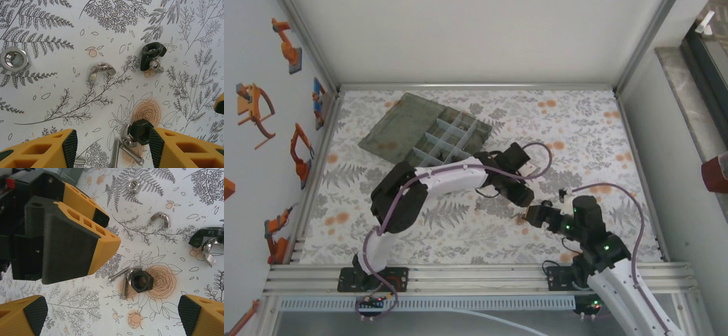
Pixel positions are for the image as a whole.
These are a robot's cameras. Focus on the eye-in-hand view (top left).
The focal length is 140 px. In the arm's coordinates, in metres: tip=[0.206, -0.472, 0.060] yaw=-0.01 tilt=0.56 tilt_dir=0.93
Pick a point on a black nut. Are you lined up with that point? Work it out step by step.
Black nut: at (140, 132)
Where the gripper would land: (96, 118)
Error right in the image: about 0.042 m
Error up in the image: about -0.015 m
Image right, in the arm's axes = (cos(yaw), sin(yaw)) = (cos(-0.01), sin(-0.01)) = (1.000, -0.010)
Image up, in the arm's axes = (-sin(yaw), cos(yaw)) = (0.010, 1.000)
Move = error right * image right + error up * image up = 0.042 * (1.000, -0.010) + (-0.015) * (0.010, 1.000) = (0.042, -0.015) m
New position = tip + move = (0.206, -0.472) + (0.042, -0.015) = (0.248, -0.487) m
Distance to move = sqrt(0.042^2 + (-0.015)^2) = 0.045 m
Lined up (within 0.02 m)? 0.045 >= 0.02, so no
